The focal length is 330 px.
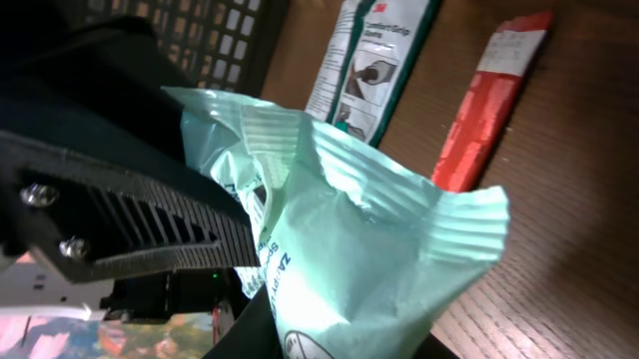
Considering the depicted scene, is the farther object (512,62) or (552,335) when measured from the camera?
(512,62)

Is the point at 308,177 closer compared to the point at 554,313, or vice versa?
the point at 308,177

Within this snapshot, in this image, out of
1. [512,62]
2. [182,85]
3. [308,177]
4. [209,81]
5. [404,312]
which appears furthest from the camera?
[209,81]

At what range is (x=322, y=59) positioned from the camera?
14.74 inches

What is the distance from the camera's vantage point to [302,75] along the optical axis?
41.4cm

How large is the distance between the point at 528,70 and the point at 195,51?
0.414 meters

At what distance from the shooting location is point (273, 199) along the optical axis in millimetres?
79

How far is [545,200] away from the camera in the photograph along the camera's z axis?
16.1 cm

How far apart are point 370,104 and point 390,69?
3.1 cm

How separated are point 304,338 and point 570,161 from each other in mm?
161

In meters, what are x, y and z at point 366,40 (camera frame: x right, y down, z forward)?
(0.043, -0.119, 0.279)

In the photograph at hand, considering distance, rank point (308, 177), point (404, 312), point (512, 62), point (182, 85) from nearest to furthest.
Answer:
point (404, 312) < point (308, 177) < point (182, 85) < point (512, 62)

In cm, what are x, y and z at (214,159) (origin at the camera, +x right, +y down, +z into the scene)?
(-3.0, -0.6, 9.5)

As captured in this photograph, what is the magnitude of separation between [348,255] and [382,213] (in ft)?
0.052

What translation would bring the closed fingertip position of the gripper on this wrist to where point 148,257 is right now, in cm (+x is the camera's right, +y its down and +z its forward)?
(-5.1, -1.1, 0.3)

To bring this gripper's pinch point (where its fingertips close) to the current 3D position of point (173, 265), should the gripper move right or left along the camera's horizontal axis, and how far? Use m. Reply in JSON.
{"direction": "left", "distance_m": 0.043}

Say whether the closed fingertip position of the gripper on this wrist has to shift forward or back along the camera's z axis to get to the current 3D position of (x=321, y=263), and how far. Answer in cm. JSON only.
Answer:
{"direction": "back", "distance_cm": 3.0}

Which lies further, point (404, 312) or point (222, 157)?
point (222, 157)

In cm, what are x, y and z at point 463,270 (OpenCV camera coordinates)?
(3.0, 1.9, 6.5)

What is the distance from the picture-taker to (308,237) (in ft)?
0.227

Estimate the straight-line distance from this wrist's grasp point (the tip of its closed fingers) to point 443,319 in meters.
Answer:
0.140

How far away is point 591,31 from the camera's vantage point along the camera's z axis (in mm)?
156

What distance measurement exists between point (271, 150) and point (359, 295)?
0.044m

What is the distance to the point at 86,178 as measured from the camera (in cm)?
7.7

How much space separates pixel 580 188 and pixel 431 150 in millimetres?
90

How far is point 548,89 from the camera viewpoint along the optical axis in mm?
167

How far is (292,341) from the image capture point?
0.062 meters
